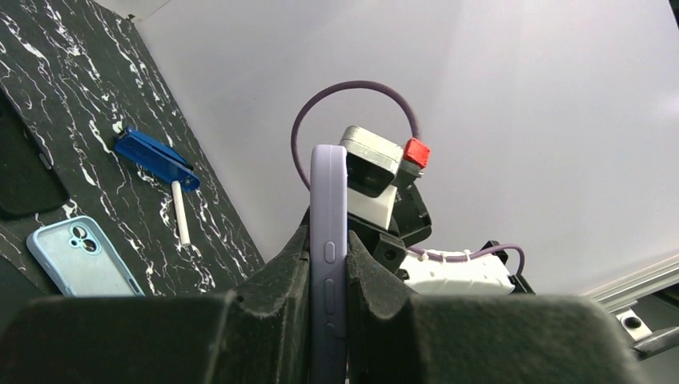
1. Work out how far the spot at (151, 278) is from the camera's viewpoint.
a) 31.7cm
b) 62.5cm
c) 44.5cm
c)
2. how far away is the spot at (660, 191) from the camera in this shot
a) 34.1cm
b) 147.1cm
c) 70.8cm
c)
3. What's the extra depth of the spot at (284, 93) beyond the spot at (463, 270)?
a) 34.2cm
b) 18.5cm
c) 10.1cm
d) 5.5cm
a)
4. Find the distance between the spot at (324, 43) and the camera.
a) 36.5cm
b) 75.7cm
b)
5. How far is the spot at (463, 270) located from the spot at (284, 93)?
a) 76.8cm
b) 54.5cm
b)
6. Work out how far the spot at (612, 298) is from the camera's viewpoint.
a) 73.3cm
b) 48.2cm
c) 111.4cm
a)
